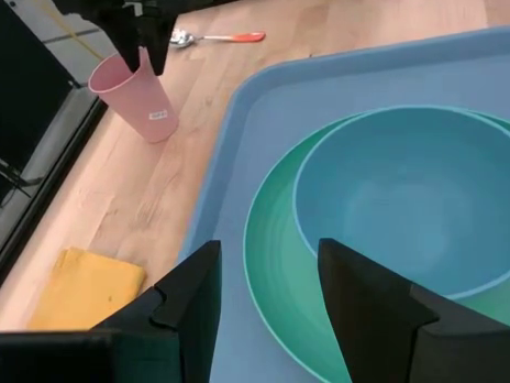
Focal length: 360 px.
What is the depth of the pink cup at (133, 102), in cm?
46.0
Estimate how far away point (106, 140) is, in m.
0.552
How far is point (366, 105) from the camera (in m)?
0.388
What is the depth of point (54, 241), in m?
0.459
